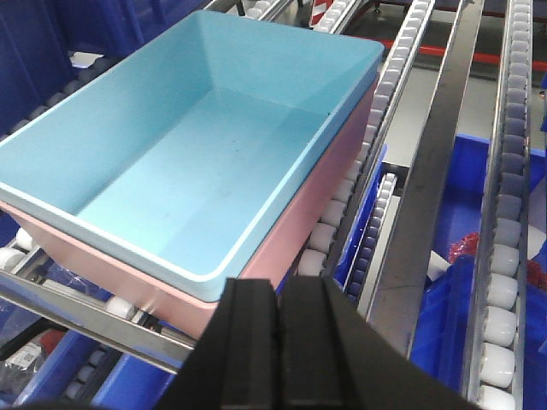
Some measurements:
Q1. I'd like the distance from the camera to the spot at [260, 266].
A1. Approx. 12.6 in

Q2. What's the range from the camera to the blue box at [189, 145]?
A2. Approx. 18.9 in

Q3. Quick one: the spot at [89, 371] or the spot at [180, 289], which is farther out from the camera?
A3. The spot at [89, 371]

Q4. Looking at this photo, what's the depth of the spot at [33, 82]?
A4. Approx. 22.6 in

